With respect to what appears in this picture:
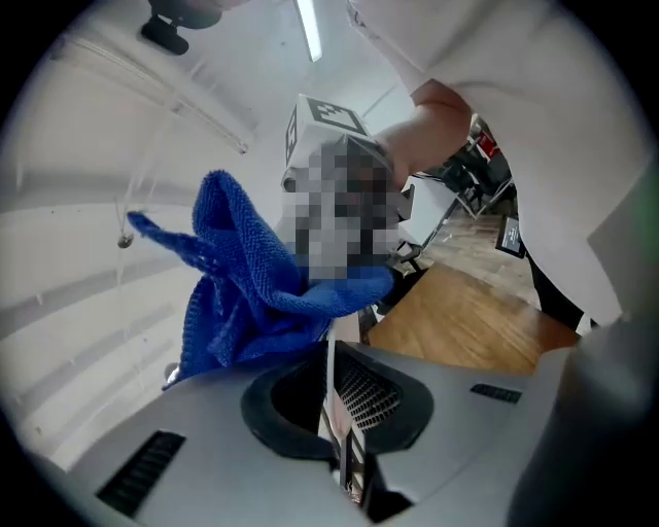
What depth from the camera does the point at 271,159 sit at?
2169 millimetres

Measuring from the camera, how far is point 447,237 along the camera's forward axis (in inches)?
75.59

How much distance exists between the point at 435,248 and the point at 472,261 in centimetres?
81.0

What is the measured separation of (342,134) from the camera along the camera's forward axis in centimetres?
10.1

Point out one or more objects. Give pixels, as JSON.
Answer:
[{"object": "plate", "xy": [331, 381]}]

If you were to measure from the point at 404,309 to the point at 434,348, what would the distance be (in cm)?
32.1

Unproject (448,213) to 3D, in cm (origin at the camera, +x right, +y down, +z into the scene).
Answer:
(194.8, -86.5, 210.8)

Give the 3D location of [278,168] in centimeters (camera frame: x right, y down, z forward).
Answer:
(-81.7, -158.6, 220.2)

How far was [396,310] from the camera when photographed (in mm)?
832

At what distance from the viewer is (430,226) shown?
2.23 m

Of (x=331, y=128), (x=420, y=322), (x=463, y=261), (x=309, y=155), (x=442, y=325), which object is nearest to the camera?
(x=331, y=128)

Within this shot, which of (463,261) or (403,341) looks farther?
(463,261)

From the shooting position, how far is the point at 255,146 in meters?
2.12

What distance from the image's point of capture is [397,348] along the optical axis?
627 millimetres

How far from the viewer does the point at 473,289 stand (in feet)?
1.52

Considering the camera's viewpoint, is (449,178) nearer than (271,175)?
Yes

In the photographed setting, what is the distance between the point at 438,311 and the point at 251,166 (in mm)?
3068

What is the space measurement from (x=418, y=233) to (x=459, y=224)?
25.77 inches
